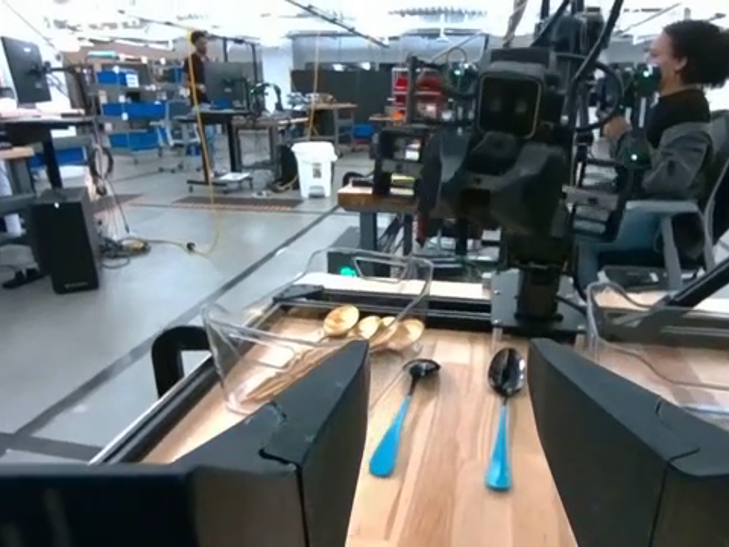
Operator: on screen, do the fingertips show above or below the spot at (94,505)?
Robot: above
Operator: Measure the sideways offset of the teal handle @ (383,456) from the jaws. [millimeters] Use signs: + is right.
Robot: -34
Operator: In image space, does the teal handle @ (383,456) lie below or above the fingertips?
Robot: below
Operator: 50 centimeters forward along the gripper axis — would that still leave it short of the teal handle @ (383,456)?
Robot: no
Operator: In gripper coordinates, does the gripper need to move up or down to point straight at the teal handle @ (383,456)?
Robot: down
